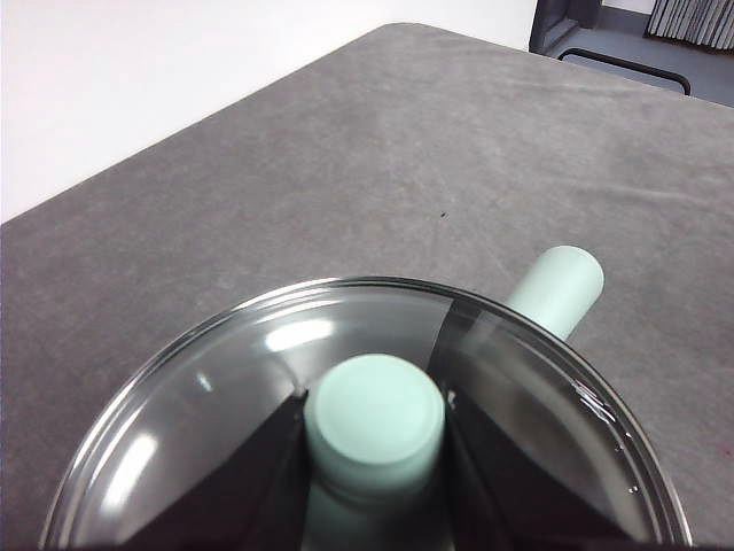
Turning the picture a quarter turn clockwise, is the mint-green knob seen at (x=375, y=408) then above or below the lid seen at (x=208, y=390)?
Below.

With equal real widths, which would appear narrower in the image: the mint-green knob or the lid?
The lid.

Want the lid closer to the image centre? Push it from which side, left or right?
Left.

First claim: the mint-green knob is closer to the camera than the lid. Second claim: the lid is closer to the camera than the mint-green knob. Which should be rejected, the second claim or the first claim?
The second claim.

